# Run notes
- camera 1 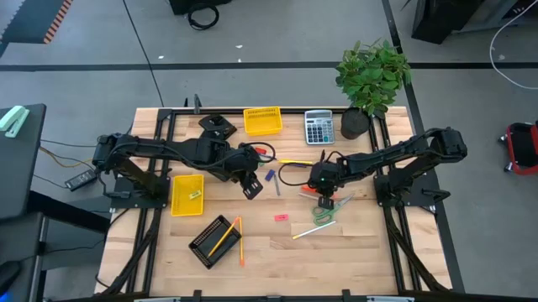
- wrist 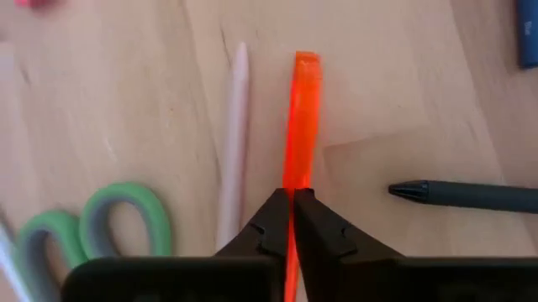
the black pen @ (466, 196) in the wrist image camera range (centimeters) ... 10.8
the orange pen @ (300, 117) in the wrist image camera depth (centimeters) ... 11.1
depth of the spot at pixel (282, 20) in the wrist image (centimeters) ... 12.2
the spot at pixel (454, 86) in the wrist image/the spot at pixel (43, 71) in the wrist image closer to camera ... spot at pixel (454, 86) in the wrist image
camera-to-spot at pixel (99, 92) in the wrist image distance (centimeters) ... 13.2
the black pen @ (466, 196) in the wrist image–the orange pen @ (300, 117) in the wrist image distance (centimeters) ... 7.4
